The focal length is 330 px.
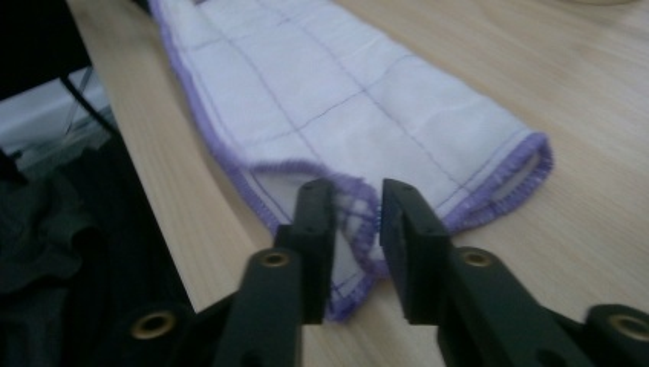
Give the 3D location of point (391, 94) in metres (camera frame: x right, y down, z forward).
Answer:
(0.038, -0.050, 0.183)

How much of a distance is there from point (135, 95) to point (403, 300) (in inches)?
8.65

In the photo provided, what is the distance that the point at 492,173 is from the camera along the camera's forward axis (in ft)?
0.430

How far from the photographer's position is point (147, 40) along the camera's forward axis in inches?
10.08

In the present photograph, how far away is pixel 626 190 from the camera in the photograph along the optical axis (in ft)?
0.463

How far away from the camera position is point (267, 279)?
6.4cm

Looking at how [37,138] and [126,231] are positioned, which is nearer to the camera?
[126,231]

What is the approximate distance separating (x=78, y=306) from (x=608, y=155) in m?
0.325

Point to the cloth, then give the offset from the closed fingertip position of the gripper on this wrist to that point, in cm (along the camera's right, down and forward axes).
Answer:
(345, 107), offset (0.3, -5.1, 7.0)

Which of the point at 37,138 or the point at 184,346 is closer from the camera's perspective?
the point at 184,346

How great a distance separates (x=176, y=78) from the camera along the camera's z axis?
22.5 centimetres

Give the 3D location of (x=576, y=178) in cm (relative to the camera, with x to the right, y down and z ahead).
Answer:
(11.3, -0.3, 14.8)

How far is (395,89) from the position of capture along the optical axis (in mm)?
184

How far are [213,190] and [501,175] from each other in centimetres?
13.1

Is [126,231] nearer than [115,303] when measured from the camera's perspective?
No

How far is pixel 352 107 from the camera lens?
0.598ft

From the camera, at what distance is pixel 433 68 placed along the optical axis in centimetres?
18.7

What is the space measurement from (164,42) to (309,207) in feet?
0.648
